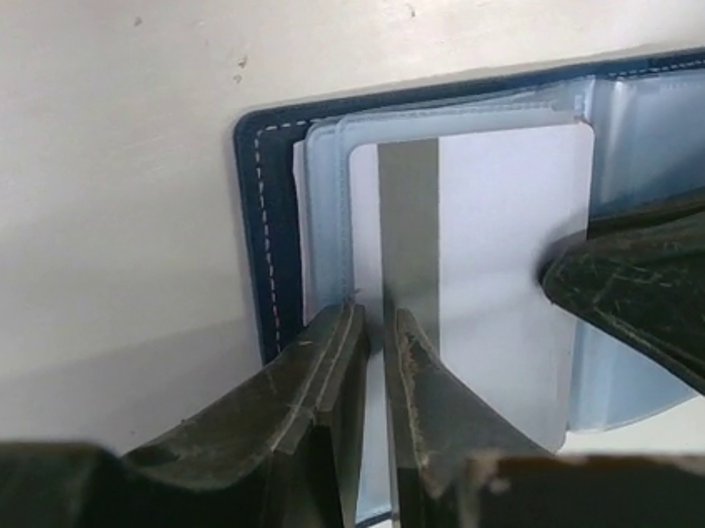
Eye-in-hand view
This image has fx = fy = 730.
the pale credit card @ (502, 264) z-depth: 15.9 cm
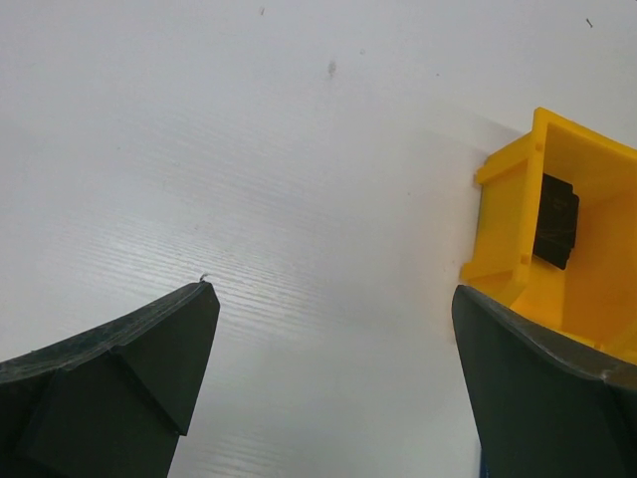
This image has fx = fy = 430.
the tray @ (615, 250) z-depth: 33.3 cm
